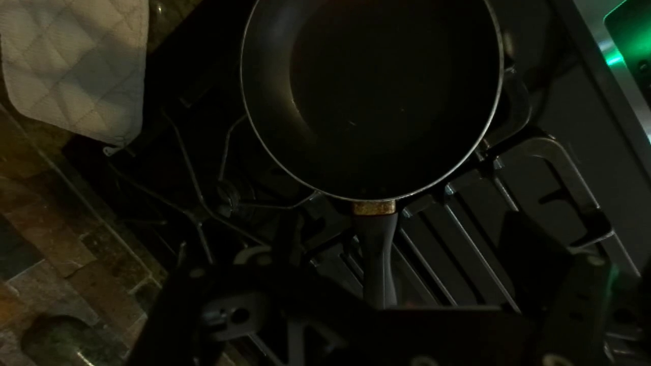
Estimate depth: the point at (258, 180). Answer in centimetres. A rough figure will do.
The camera is 45 centimetres from the point at (258, 180).
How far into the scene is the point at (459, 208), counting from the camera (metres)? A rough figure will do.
0.41 metres from the camera.
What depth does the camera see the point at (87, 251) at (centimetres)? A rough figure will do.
That's 50 centimetres.
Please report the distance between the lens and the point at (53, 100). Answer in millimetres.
464 millimetres.
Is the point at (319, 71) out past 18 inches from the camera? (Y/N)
N
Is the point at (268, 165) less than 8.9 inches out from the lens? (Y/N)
N
